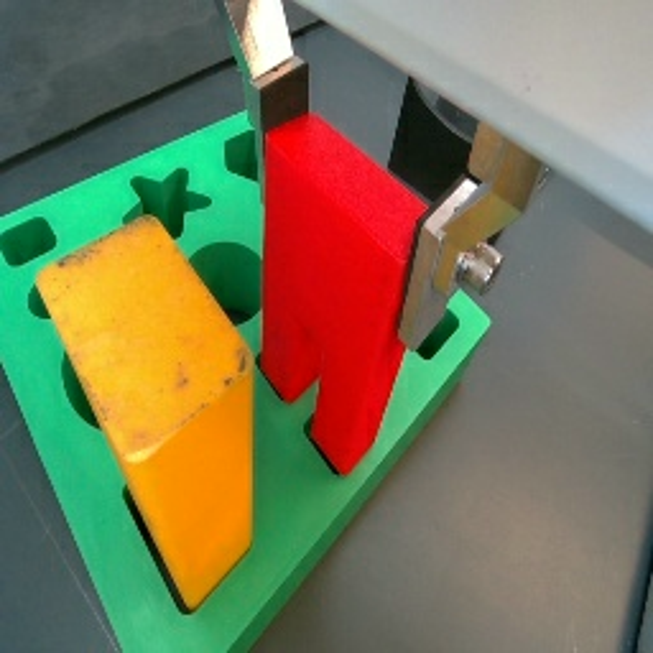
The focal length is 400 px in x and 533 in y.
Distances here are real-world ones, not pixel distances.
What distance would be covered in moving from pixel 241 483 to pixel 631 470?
0.28 m

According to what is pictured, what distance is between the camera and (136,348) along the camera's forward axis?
0.09 meters

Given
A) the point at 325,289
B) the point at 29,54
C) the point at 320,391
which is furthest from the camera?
the point at 29,54

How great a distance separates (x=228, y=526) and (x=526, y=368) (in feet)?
0.84

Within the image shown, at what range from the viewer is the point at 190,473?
98 mm

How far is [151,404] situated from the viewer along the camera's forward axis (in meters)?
0.09

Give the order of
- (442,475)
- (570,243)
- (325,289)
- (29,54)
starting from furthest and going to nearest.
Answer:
(570,243) > (29,54) > (442,475) > (325,289)

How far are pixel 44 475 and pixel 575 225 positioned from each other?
0.47 m

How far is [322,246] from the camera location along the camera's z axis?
0.462 feet

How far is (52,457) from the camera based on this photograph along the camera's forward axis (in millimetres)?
176

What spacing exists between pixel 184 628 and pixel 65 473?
7.5cm

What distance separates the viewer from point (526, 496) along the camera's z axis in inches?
9.94

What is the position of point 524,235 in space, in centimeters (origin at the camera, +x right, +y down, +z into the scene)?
(19.8, -6.8, 38.3)

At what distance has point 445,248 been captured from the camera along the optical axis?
105mm

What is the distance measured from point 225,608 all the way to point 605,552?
22.9 centimetres

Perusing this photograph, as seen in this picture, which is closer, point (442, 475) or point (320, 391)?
point (320, 391)

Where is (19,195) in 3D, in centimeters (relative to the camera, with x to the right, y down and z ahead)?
(-24.1, -8.1, 31.8)

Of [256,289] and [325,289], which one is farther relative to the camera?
[256,289]

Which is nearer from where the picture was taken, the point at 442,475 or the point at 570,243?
the point at 442,475

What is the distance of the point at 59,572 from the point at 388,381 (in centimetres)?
17.9

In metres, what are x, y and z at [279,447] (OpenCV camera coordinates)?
(-0.019, 0.043, 0.194)

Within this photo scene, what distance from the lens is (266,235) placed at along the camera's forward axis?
166mm

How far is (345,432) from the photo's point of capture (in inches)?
7.07
